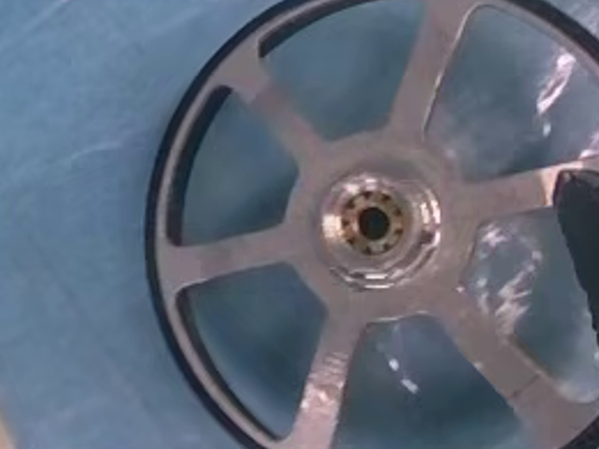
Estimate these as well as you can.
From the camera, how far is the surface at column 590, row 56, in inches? around 6.1 inches
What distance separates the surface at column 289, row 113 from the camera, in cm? around 15.5 centimeters
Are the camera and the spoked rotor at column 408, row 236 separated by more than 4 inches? yes
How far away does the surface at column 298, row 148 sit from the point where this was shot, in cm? around 15.5 centimeters
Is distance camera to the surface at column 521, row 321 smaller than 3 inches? no
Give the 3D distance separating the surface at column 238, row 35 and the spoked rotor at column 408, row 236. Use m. around 0.045 meters
